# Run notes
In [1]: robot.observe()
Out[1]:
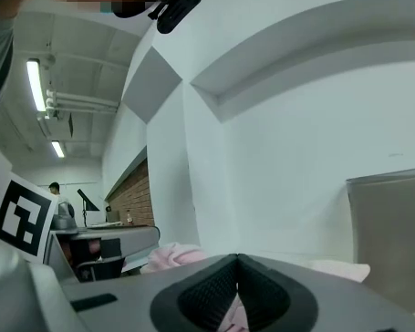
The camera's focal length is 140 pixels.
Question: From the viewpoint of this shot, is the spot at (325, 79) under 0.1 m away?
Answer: no

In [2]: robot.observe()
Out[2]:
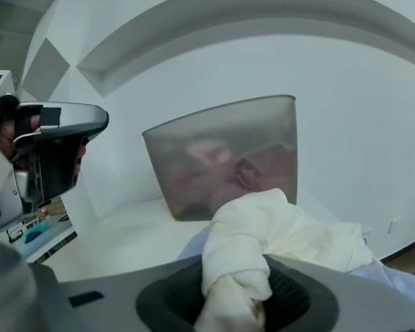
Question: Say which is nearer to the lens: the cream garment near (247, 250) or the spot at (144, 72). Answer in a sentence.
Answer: Of the cream garment near (247, 250) and the spot at (144, 72), the one in front from the camera's view is the cream garment near (247, 250).

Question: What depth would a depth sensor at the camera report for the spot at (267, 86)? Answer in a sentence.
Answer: The distance between the lens and the spot at (267, 86) is 0.434 m.

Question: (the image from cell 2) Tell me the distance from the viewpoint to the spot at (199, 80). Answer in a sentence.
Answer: The camera is separated from the spot at (199, 80) by 0.498 m.

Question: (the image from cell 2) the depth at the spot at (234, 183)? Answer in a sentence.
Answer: The spot at (234, 183) sits 0.282 m from the camera.

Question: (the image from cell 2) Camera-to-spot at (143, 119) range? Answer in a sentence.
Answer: The z-distance from the camera to the spot at (143, 119) is 0.590 m.

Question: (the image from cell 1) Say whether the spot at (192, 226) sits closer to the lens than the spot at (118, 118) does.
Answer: yes

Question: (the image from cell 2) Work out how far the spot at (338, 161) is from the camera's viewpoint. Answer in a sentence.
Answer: From where the picture was taken, the spot at (338, 161) is about 0.391 m away.

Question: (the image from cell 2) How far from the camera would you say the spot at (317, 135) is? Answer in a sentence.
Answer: The camera sees the spot at (317, 135) at a depth of 0.405 m.

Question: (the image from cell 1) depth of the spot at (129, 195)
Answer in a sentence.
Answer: Looking through the camera, the spot at (129, 195) is about 1.863 m away.

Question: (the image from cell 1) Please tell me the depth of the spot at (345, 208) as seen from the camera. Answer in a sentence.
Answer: The z-distance from the camera to the spot at (345, 208) is 0.247 m.

